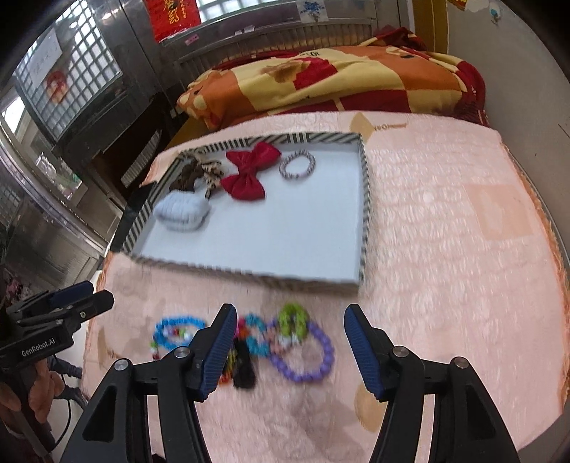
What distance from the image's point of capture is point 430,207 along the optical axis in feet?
0.757

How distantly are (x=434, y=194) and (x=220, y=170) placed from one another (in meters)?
0.306

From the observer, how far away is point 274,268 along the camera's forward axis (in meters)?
0.234

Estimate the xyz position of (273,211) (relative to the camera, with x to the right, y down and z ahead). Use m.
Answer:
(-0.018, -0.052, 0.272)

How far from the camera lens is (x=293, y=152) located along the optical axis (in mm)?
321

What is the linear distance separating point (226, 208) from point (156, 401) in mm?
272

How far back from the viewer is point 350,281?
6.76 inches

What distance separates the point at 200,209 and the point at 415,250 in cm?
27.0

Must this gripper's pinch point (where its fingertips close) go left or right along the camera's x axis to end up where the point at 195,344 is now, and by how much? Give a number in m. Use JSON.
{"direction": "left", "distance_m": 0.039}

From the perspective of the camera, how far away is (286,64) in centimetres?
32.8

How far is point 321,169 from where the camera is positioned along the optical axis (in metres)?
0.291

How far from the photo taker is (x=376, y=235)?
22.9cm

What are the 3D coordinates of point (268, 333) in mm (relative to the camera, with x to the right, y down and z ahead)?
(-17, 75, 191)

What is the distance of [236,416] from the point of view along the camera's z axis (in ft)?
0.542

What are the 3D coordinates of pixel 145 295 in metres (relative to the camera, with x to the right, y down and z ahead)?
(-0.196, 0.059, 0.255)

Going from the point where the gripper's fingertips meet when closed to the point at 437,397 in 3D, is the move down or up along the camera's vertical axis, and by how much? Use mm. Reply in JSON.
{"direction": "down", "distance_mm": 18}

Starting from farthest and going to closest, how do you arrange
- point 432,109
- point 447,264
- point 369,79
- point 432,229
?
point 432,109 → point 369,79 → point 432,229 → point 447,264

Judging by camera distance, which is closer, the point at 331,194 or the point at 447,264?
the point at 447,264

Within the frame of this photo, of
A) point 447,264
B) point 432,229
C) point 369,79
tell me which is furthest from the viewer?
point 369,79

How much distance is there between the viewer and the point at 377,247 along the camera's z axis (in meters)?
0.222

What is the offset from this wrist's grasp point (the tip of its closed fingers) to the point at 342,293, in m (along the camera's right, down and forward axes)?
(0.052, 0.003, 0.077)

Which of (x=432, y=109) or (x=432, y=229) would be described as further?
(x=432, y=109)

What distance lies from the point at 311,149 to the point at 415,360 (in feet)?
1.045

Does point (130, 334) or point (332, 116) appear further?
point (332, 116)

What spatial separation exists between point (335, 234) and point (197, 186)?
24.3 cm

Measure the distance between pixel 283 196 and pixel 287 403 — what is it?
24.0 centimetres

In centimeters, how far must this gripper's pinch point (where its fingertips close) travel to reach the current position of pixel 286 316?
7.2
